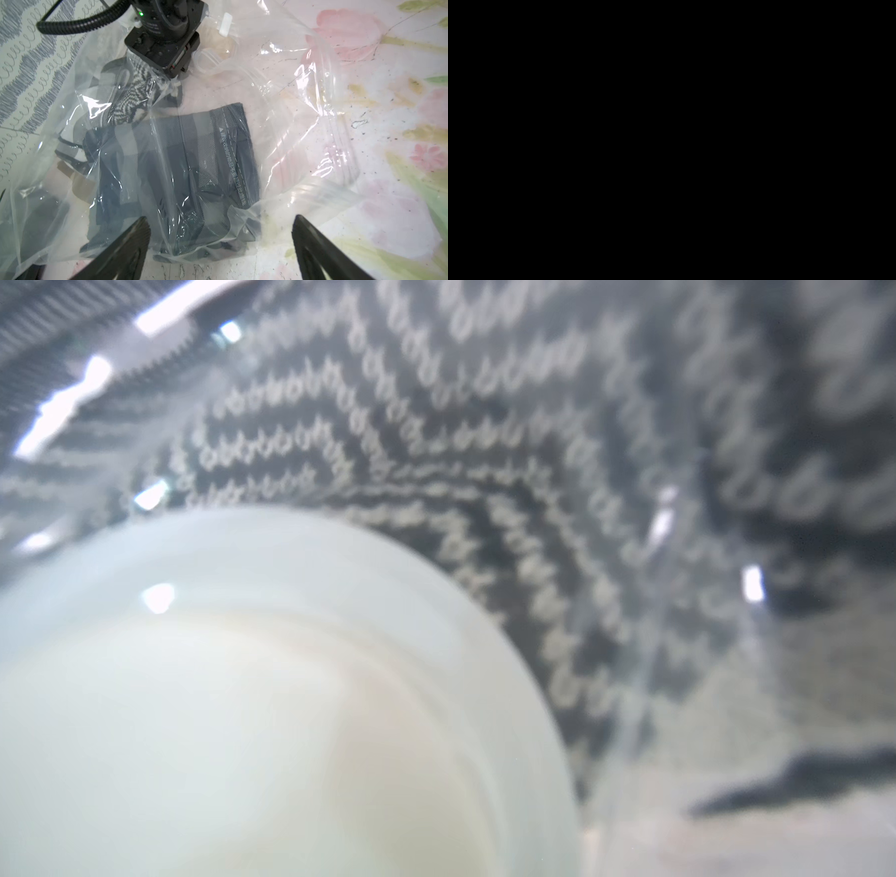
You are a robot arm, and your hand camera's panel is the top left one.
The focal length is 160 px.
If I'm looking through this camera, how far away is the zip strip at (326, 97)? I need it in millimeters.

about 228 mm

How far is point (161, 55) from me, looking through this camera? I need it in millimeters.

about 193 mm

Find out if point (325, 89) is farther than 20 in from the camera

no

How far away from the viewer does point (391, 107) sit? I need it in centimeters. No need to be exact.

about 20 cm

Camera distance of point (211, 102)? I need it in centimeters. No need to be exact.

about 30 cm

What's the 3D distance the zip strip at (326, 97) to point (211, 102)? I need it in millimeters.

about 184 mm

